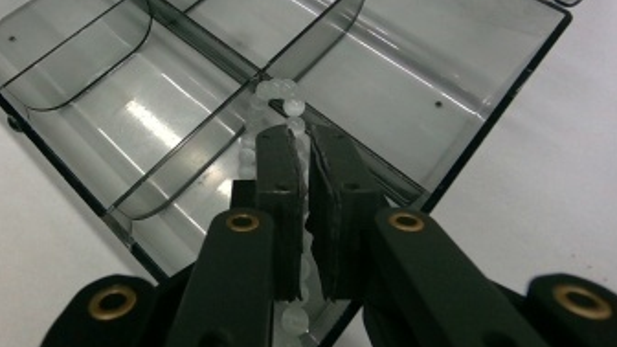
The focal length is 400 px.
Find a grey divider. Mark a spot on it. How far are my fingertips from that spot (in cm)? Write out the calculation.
Where the fingertips would meet: at (295, 155), depth ≈ 11.2 cm
Grey divider: at (76, 63), depth ≈ 16.1 cm
Forward = object depth - fingertip depth = 16.1 - 11.2 = 4.9 cm
Right of the fingertips ≈ -8.5 cm
Down from the fingertips ≈ -3.4 cm
Distance = sqrt(forward^2 + right^2 + down^2) = sqrt(4.9^2 + (-8.5)^2 + (-3.4)^2) = 10.4 cm
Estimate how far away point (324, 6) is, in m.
0.171
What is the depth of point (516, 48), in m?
0.158
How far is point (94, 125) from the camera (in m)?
0.149
